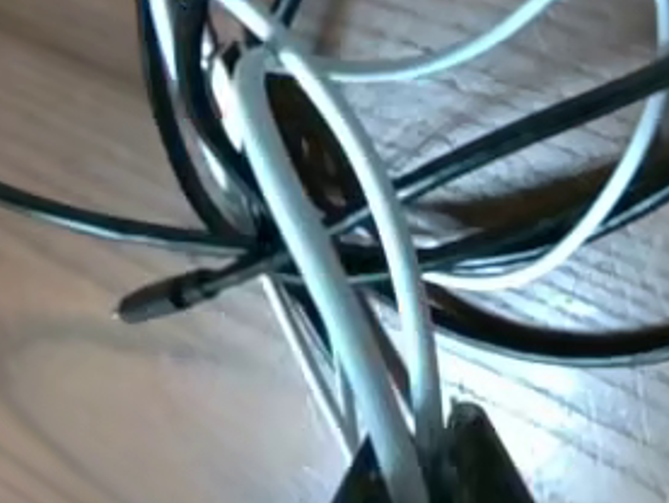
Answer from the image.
which is nearer, the spot at pixel [510, 129] or the spot at pixel [230, 327]
[A] the spot at pixel [230, 327]
[B] the spot at pixel [510, 129]
Answer:
B
Depth estimate for the spot at pixel [51, 230], please.
[A] 21.4 centimeters
[B] 13.9 centimeters
[C] 9.0 centimeters
[D] 33.0 centimeters
Answer:
A
Please verify whether the lens is less than 30 centimeters from the spot at pixel [580, 276].
[A] No
[B] Yes
Answer:
B
How far from the camera would you say the spot at pixel [107, 110] is?
[A] 198.6 centimeters
[B] 41.5 centimeters
[C] 90.7 centimeters
[D] 18.9 centimeters
Answer:
D
